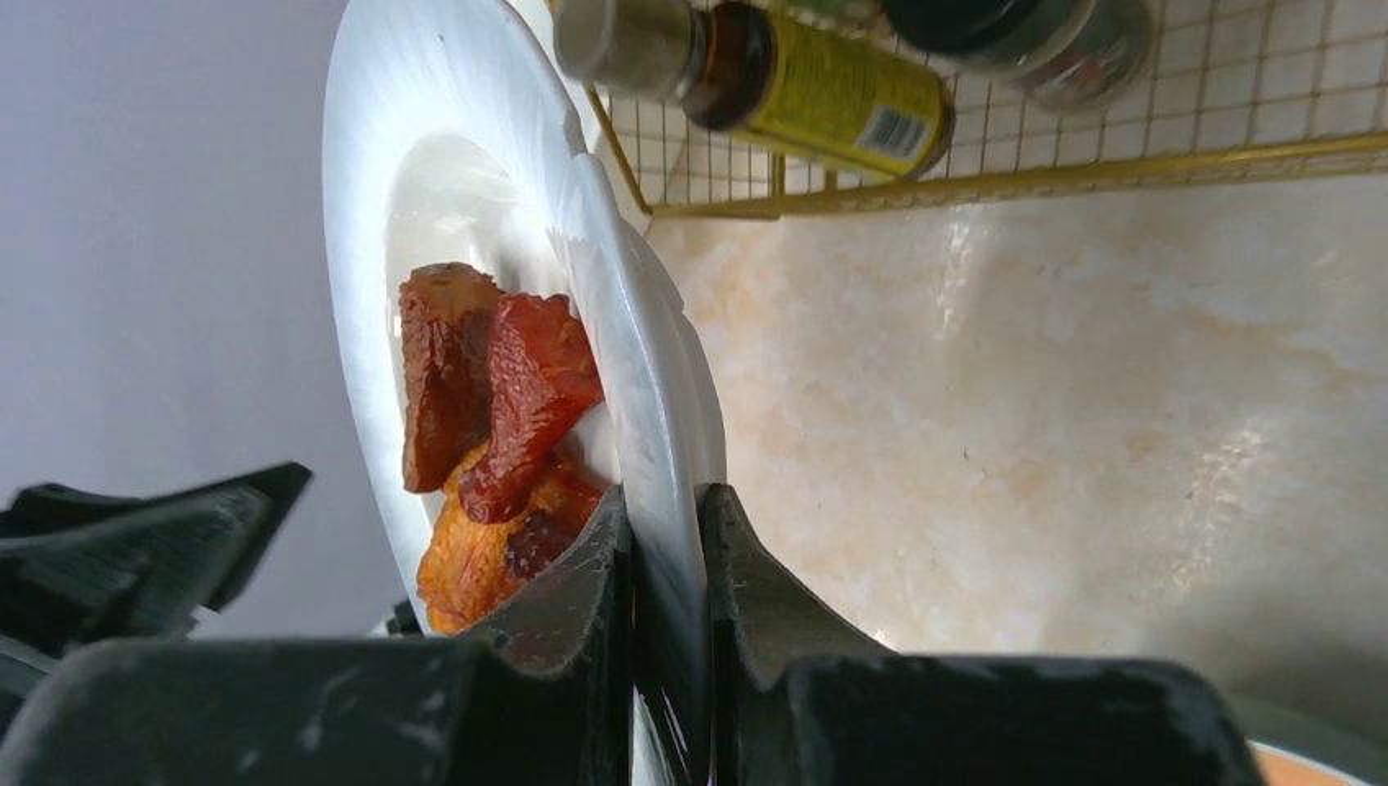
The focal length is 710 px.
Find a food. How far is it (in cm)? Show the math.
Location: (450, 295)
Edges: (450, 262), (450, 470)
Span in the image = 470 - 262 = 208 px
True span ≈ 5.7 cm
Distance = focal length * true span / span in the image = 710 * 5.7 / 208 = 19.5 cm
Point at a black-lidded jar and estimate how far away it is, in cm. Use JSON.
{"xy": [1063, 49], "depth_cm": 17.2}
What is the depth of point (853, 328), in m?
0.36
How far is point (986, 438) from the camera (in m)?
0.31
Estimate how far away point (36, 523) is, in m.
0.30
